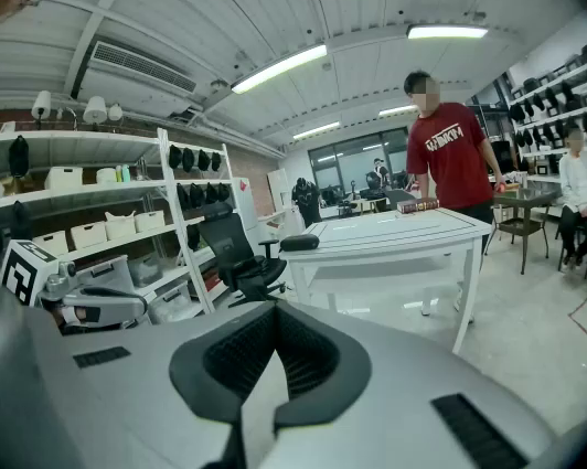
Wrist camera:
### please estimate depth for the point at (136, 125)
approximately 137.0 centimetres

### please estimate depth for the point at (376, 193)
approximately 253.0 centimetres

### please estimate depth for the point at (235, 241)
approximately 168.5 centimetres

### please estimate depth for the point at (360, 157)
approximately 492.4 centimetres

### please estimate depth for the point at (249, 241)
approximately 254.0 centimetres

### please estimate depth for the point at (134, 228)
approximately 104.3 centimetres

